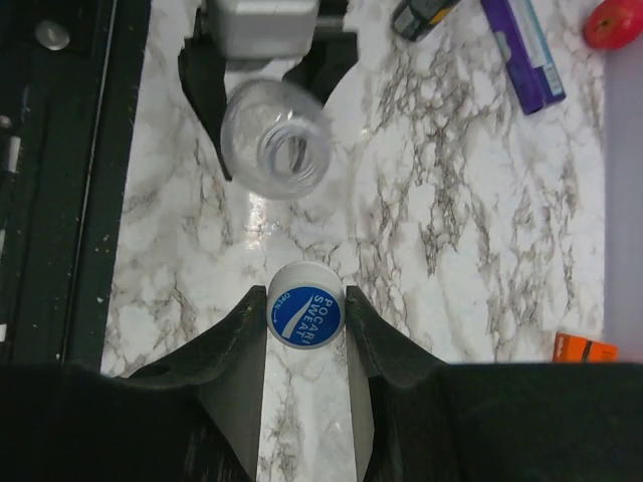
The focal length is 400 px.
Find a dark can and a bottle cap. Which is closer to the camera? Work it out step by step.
Dark can: pixel (416, 17), depth ≈ 49.4 cm
Bottle cap: pixel (304, 311), depth ≈ 13.8 cm
Comparison: 13.8 < 49.4
Answer: bottle cap
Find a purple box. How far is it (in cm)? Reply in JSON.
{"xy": [514, 24], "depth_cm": 56.0}
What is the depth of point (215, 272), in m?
0.44
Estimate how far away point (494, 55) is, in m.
0.59
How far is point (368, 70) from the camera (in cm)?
52.0
